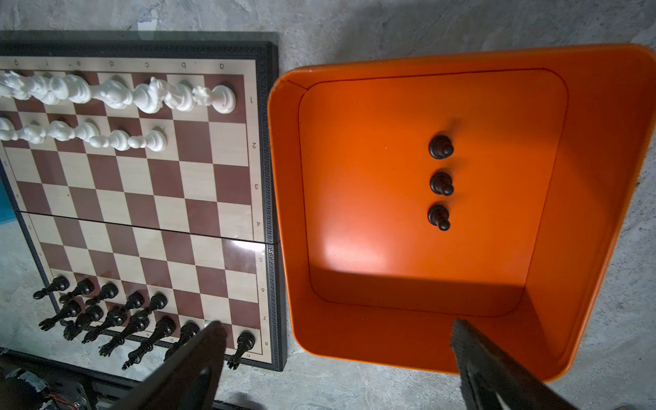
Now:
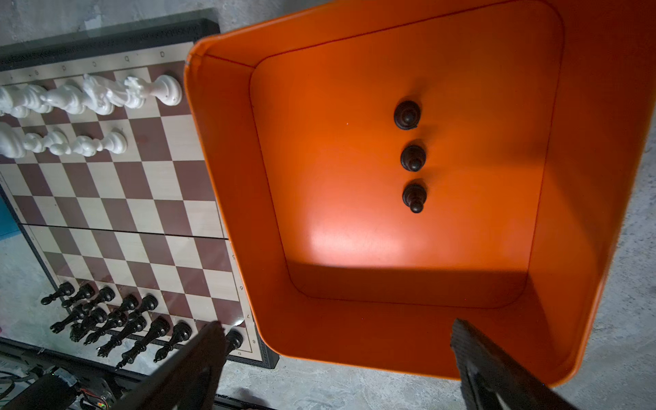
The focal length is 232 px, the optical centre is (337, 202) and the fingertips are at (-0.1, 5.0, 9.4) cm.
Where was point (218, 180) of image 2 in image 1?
[279, 189]
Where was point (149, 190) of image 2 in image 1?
[181, 189]
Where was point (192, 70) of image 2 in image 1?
[276, 92]
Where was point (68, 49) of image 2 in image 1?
[122, 47]
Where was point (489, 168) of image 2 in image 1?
[501, 198]
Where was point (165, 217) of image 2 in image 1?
[193, 216]
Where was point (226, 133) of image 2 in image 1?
[285, 147]
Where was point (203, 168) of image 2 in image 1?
[244, 174]
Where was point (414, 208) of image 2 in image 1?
[442, 226]
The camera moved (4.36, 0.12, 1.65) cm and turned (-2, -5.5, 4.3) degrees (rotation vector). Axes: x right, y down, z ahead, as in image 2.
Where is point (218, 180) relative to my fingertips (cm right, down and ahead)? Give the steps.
In image 1: (279, 189)
Lens distortion: small
Corrected for the turn = (279, 189) rotated by (2, 5.5, -4.3) degrees = (301, 185)
Parallax in x = 301 − 218 = 83 px
Pixels from centre = 301 − 337 = -36 px
Depth = (focal length × move right − pixels from centre × move ahead) / parallax = (232 × 4.36 − (-36) × 1.65) / 83 = (1011.52 − (-59.4)) / 83 = 1070.92 / 83 = 12.9 cm
Right of the camera = (x − centre x) × depth / focal length = (218 − 337) × 12.9 / 232 = -6.6 cm
Down from the camera = (y − centre y) × depth / focal length = (180 − 202) × 12.9 / 232 = -1.2 cm
From the fingertips = (right, down, depth) − fingertips = (-6.6, -1.2, 12.9) − (-0.1, 5.0, 9.4) = (-6.5, -6.2, 3.5) cm
Between the fingers? no
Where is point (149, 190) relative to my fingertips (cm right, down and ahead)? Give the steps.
In image 1: (181, 189)
Lens distortion: small
Corrected for the turn = (181, 189) rotated by (2, 5.5, -4.3) degrees = (210, 192)
Parallax in x = 210 − 149 = 61 px
Pixels from centre = 210 − 337 = -127 px
Depth = (focal length × move right − pixels from centre × move ahead) / parallax = (232 × 4.36 − (-127) × 1.65) / 61 = (1011.52 − (-209.55)) / 61 = 1221.07 / 61 = 20.0 cm
Right of the camera ≈ -16.3 cm
Down from the camera ≈ -0.9 cm
From the fingertips = (right, down, depth) − fingertips = (-16.3, -0.9, 20.0) − (-0.1, 5.0, 9.4) = (-16.2, -5.9, 10.6) cm
Between the fingers? no
